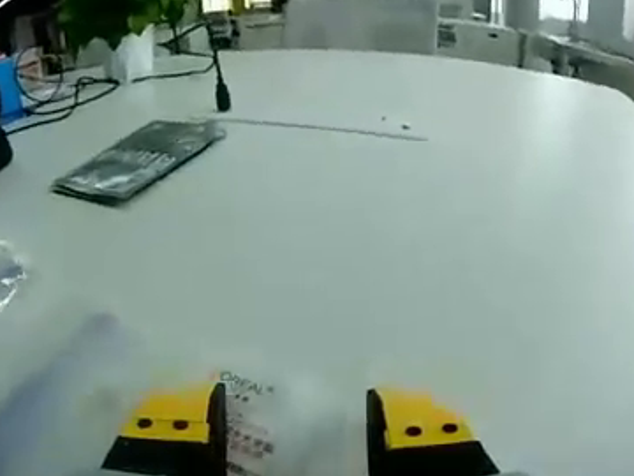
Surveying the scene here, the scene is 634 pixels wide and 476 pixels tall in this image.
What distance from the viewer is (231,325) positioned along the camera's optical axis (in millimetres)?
168

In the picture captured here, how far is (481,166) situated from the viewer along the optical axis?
11.54 inches

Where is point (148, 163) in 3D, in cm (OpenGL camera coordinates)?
(-15.1, 6.5, -30.7)

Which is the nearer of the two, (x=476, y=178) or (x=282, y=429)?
(x=282, y=429)

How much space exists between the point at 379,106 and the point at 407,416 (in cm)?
41.0

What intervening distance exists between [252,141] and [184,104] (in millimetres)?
216

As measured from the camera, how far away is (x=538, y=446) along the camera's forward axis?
107mm

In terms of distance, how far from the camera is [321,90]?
20.05 inches

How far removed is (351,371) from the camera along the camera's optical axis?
0.15 metres

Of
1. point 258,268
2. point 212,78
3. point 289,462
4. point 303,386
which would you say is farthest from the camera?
point 212,78

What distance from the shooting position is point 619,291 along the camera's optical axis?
0.16 meters

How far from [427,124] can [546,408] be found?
1.063 ft

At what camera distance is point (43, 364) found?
0.460 feet

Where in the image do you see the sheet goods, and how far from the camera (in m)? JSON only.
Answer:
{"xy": [245, 418], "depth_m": 0.128}

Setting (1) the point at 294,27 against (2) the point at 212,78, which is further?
(1) the point at 294,27

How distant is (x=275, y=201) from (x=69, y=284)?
0.489 feet

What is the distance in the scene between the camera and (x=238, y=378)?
0.14 metres

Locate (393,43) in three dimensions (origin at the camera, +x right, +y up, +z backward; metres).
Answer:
(0.208, 0.518, -0.889)

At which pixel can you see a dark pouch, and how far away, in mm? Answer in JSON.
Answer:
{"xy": [138, 156], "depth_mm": 322}

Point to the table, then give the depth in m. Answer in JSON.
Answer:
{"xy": [518, 251], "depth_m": 0.201}
